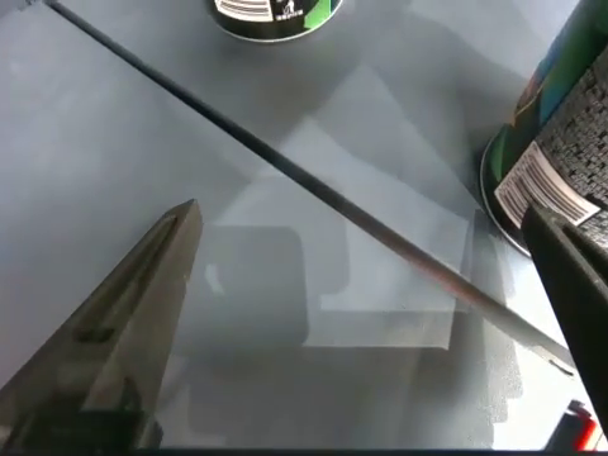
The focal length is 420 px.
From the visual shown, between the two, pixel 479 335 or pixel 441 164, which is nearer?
pixel 479 335

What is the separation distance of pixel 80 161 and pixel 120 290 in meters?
0.12

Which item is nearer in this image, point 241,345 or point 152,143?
point 241,345

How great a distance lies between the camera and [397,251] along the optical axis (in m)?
0.15

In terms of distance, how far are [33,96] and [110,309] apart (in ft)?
0.52

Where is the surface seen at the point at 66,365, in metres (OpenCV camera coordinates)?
(-0.041, 0.024, 0.074)

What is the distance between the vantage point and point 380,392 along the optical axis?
137mm

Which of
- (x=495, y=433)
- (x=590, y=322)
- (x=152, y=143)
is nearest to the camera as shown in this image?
(x=590, y=322)

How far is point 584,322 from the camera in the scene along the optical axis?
9.1 centimetres

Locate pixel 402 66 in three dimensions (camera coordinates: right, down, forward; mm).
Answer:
(44, -71, 182)

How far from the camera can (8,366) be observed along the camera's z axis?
154 mm

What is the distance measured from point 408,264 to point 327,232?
0.03 meters

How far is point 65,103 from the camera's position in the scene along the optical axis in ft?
0.64

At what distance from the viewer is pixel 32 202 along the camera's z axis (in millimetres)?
178

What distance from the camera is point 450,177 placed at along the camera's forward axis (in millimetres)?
160

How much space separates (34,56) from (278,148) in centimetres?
13.1

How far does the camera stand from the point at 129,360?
84mm

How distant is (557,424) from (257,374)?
0.323ft

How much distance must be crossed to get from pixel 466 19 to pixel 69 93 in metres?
0.18

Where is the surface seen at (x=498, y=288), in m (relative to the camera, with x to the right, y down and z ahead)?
(0.069, 0.022, 0.143)

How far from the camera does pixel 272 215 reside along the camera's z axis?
164mm

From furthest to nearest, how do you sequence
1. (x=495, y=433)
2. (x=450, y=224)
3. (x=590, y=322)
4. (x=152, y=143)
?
(x=152, y=143) > (x=450, y=224) > (x=495, y=433) > (x=590, y=322)
